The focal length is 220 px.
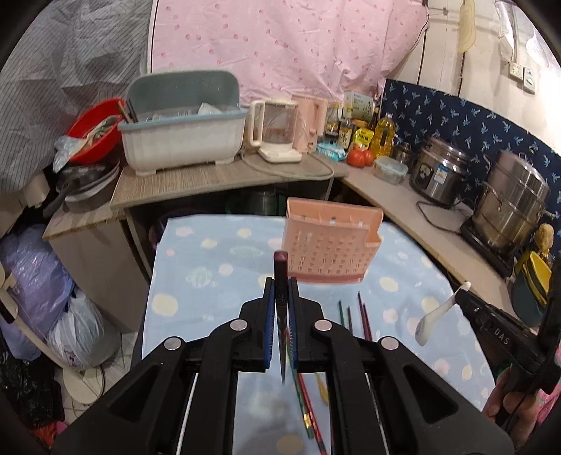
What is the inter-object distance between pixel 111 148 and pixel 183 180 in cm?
33.5

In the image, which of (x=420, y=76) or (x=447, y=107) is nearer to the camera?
(x=447, y=107)

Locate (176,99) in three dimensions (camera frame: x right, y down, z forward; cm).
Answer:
(-38.8, -47.5, 62.7)

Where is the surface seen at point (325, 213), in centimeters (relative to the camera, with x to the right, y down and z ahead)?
(8.3, -2.6, 39.7)

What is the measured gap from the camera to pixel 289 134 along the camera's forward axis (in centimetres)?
73.5

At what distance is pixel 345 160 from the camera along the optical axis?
3.125 ft

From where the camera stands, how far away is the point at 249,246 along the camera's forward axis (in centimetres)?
47.6

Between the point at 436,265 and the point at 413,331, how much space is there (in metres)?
0.290

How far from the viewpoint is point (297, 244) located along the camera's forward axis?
37.0 cm

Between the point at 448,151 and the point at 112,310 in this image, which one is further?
the point at 112,310

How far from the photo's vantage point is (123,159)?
24.32 inches

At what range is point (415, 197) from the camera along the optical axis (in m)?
0.768

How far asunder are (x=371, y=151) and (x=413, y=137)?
357mm

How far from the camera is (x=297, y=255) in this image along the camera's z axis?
383mm

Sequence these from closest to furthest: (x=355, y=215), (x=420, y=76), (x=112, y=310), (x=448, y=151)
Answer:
(x=355, y=215), (x=448, y=151), (x=112, y=310), (x=420, y=76)

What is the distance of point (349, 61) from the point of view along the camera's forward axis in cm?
87.3

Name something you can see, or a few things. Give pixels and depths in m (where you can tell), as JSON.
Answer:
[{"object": "dark chopstick", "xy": [281, 266]}, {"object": "blue spotted cloth", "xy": [217, 279], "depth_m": 0.391}, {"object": "rice cooker", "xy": [438, 171], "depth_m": 0.681}, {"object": "white ceramic spoon", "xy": [436, 316]}, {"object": "grey dish box", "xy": [182, 133], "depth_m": 0.524}, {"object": "pink perforated utensil holder", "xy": [330, 242], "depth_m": 0.364}]

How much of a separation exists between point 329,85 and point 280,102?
20.13 inches
